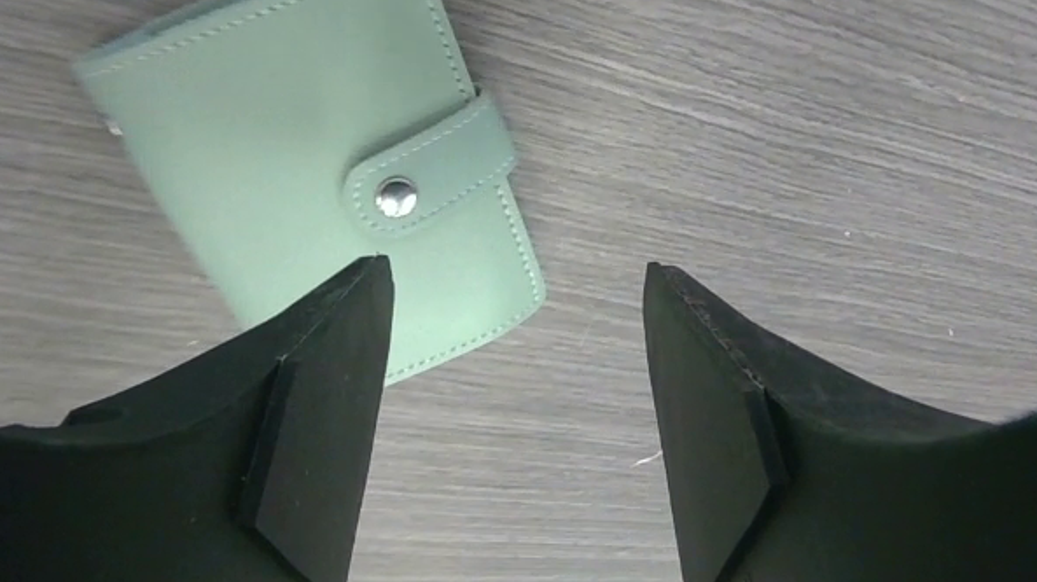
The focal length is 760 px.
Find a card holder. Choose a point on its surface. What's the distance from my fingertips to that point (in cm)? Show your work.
Where the fingertips would meet: at (511, 275), depth: about 14.9 cm
Card holder: at (303, 117), depth: about 17.0 cm
Ahead = object depth - fingertip depth = 17.0 - 14.9 = 2.1 cm
Right of the fingertips: about -4.7 cm
Down from the fingertips: about -3.3 cm
Straight-line distance = sqrt(ahead^2 + right^2 + down^2) = sqrt(2.1^2 + (-4.7)^2 + (-3.3)^2) = 6.1 cm
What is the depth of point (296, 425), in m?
0.089
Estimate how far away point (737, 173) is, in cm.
22.4
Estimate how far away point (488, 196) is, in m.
0.190
